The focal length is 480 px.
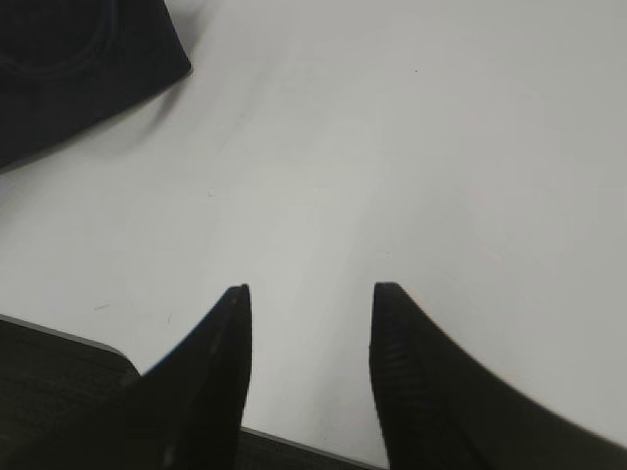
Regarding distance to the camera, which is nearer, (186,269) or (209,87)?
(186,269)

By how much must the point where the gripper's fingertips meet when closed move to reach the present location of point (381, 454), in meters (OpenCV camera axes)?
(0.042, 0.122, 0.180)

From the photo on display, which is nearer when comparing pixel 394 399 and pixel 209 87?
pixel 394 399

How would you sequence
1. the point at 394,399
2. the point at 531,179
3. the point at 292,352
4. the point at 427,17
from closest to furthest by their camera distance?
the point at 394,399 < the point at 292,352 < the point at 531,179 < the point at 427,17

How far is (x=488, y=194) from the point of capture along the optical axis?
0.42 m

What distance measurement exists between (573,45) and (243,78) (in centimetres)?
37.0

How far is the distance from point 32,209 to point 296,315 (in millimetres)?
235

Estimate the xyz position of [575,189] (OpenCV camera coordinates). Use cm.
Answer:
(22.9, -2.4, 42.7)

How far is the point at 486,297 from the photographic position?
36.4 cm

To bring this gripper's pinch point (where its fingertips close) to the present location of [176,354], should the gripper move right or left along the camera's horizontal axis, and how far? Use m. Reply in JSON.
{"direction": "left", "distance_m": 0.023}

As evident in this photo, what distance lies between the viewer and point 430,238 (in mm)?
392

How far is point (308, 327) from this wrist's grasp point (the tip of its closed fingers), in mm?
232

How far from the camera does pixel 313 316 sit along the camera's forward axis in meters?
0.35

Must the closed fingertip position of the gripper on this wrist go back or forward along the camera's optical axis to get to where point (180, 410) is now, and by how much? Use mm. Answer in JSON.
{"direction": "back", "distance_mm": 53}

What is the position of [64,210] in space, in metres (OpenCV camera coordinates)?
(-0.206, -0.006, 0.396)

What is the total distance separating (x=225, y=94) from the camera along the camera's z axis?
1.575 feet

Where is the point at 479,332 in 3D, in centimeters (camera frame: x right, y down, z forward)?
(11.8, 8.3, 34.8)

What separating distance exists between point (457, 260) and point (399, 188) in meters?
0.08

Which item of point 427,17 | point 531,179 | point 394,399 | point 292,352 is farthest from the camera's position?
point 427,17

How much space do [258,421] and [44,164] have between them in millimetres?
289

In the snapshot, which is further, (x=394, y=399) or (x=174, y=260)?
(x=174, y=260)

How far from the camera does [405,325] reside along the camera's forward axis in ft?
0.31

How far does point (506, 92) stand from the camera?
496 millimetres

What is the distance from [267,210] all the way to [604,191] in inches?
11.64

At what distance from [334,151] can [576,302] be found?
232 mm

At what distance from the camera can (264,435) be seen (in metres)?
0.31

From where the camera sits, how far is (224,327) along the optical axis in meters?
0.09
